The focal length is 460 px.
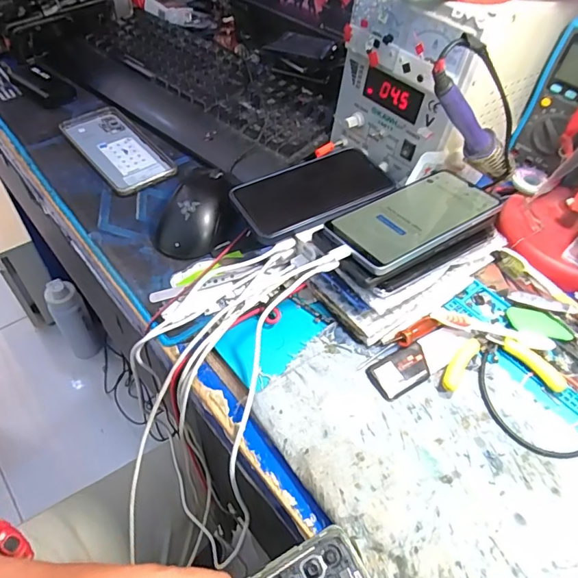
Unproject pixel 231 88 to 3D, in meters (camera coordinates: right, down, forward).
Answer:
(-0.077, -0.272, 0.622)

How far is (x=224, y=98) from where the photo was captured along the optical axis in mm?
610

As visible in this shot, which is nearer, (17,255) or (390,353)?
(390,353)

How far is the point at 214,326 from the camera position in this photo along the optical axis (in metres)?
0.40

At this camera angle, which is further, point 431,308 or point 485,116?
point 485,116

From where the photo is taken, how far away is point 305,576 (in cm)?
26.2

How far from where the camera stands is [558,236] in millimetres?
478

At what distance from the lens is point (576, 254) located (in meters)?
0.46

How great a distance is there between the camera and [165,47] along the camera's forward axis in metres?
0.69

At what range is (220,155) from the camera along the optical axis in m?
0.55

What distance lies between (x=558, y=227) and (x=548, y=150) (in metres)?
0.11

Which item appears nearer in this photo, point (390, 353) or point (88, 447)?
point (390, 353)

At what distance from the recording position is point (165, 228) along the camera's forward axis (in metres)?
0.47

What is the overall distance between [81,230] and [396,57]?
361 millimetres

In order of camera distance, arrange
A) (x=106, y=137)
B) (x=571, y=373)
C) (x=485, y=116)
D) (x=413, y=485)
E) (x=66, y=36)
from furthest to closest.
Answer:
(x=66, y=36) → (x=106, y=137) → (x=485, y=116) → (x=571, y=373) → (x=413, y=485)

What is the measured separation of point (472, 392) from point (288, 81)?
468mm

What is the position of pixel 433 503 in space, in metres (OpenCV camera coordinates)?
(0.102, 0.151, 0.324)

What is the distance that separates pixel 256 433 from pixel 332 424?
6.0 centimetres

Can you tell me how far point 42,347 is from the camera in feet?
4.40

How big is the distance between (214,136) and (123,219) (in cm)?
15.8

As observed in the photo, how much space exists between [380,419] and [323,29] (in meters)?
0.53

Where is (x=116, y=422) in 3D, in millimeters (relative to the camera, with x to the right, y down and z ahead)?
(-443, 343, 1184)

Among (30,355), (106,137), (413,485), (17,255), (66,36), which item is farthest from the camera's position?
(30,355)
